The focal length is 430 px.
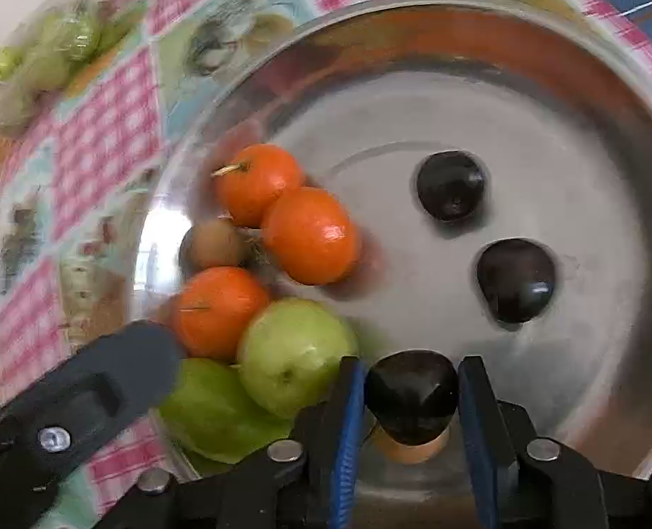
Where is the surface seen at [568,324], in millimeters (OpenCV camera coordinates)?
(87, 22, 137)

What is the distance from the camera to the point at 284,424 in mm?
153

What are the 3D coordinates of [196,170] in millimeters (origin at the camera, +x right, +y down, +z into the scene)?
(-64, -44, 200)

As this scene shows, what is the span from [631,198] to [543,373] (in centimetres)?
7.4

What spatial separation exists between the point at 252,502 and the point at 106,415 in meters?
0.037

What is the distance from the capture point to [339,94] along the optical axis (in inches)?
7.77

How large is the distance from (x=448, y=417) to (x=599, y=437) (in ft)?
0.196

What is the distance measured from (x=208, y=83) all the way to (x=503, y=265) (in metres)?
0.214

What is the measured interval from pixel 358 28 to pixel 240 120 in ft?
0.233

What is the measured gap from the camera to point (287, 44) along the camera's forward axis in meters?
0.184

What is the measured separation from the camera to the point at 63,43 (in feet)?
1.004

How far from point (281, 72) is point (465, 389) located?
163 mm

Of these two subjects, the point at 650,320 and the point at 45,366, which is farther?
the point at 45,366

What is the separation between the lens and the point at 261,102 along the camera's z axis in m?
0.198

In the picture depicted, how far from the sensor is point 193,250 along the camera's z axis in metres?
0.190

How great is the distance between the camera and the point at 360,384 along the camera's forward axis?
0.361ft

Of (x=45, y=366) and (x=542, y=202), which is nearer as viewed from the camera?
(x=542, y=202)

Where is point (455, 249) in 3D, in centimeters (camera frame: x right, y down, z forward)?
(5.1, -0.6, 16.3)

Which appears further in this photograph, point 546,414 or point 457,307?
point 457,307

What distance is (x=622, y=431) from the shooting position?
10.8 cm

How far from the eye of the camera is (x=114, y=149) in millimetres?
276

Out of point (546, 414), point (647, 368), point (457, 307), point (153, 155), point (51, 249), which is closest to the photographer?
point (647, 368)

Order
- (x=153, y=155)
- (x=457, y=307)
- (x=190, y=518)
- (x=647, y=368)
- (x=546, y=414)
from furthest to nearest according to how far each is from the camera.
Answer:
(x=153, y=155) → (x=457, y=307) → (x=546, y=414) → (x=647, y=368) → (x=190, y=518)
